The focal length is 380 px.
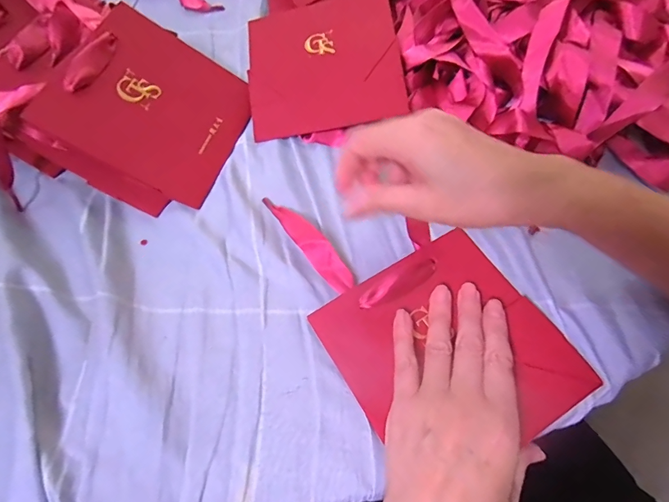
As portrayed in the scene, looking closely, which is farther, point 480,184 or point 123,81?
point 123,81

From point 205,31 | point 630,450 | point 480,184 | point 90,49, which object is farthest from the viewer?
point 630,450

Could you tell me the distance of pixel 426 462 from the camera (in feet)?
0.658

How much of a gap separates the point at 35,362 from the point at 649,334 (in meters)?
0.417

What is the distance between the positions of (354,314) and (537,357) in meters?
0.123

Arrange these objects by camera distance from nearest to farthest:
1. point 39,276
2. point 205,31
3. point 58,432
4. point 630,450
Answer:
point 58,432
point 39,276
point 205,31
point 630,450

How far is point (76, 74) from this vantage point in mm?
293

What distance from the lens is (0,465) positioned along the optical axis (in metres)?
0.224

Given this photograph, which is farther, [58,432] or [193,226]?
[193,226]

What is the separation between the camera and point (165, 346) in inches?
10.39

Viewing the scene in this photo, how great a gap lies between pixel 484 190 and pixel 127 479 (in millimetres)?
268

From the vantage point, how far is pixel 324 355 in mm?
260

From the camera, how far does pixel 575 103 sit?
0.974 ft

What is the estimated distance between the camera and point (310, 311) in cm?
27.4

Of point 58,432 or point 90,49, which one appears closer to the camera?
point 58,432

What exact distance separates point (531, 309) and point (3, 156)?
416mm

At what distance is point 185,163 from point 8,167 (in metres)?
0.137

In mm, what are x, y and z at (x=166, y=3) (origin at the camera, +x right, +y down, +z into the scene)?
(-196, -288, 438)

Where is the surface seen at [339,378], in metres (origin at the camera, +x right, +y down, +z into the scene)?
(0.003, 0.086, 0.254)

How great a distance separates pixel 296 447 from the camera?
0.236 meters

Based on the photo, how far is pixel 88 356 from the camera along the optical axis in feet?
0.852

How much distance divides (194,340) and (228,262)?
63mm

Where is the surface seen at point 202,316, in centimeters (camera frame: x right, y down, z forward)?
(-9.7, 4.8, 27.4)
